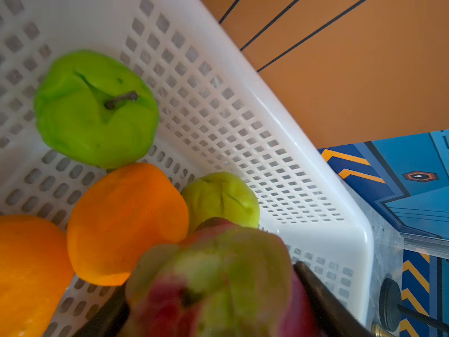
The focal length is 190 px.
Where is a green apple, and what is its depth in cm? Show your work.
Pixel: (95, 108)
Endpoints: (72, 159), (122, 64)
Size in pixels = sqrt((122 - 72)**2 + (159 - 64)**2) = 107 px
Physical size ~ 6.2 cm
Distance from the camera = focal length * physical size / size in pixels = 190 * 6.2 / 107 = 11.0 cm
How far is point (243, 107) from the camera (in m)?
0.132
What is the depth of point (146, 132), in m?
0.122
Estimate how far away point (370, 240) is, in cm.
20.6
